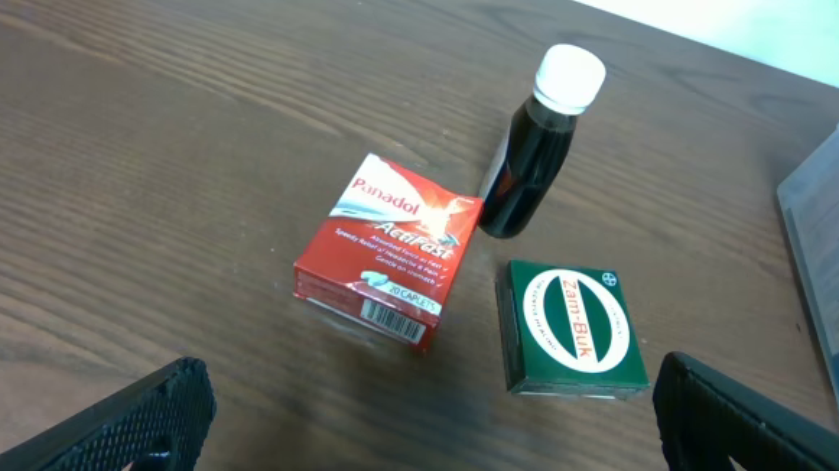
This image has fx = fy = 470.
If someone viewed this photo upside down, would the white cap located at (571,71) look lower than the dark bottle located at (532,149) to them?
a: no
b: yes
b

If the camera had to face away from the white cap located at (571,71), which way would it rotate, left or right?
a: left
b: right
a

